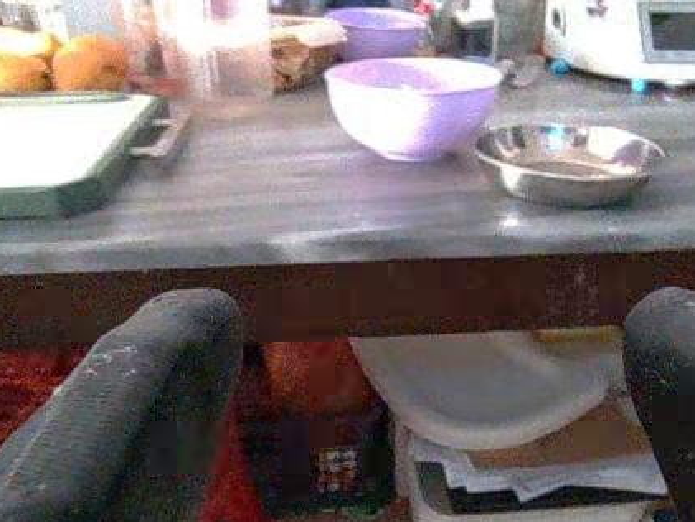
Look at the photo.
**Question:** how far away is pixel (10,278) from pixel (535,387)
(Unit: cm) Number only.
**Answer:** 72.8

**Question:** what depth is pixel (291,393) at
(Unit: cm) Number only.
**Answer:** 104.4

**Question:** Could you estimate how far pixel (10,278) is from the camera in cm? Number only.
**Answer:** 41.4

